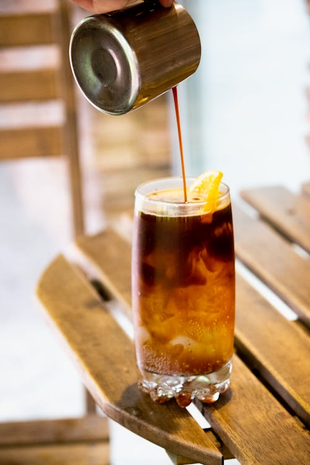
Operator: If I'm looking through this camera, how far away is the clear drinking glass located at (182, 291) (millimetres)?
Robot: 690
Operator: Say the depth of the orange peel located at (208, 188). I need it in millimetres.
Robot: 710
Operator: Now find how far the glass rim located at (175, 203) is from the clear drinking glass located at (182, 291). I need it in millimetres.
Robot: 58
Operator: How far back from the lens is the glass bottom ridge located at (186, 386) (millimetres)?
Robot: 711
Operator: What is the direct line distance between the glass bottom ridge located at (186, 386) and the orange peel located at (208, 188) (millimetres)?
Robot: 134
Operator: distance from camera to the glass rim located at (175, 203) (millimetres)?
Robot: 682
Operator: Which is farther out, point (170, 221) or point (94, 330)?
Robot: point (94, 330)
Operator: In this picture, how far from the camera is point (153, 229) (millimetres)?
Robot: 693
